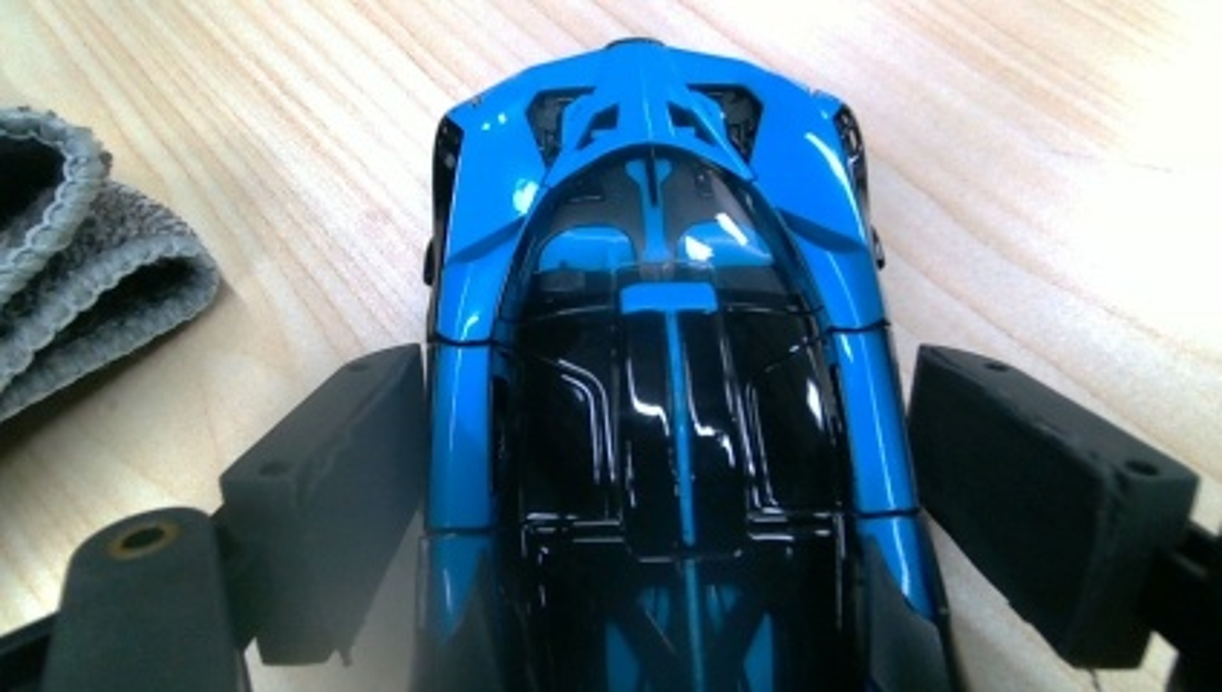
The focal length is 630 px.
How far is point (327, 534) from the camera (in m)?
0.064
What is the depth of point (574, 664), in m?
0.066
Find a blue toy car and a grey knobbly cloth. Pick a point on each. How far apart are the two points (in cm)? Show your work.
Blue toy car: pixel (675, 546), depth ≈ 6.6 cm
Grey knobbly cloth: pixel (108, 266), depth ≈ 9.5 cm
Offset across the image ≈ 9.0 cm
Depth offset = 9.5 − 6.6 = 2.9 cm
Straight-line distance = √(offset across the image² + depth offset²) = √(9.0² + 2.9²) = 9.5 cm
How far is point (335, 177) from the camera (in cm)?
12.4
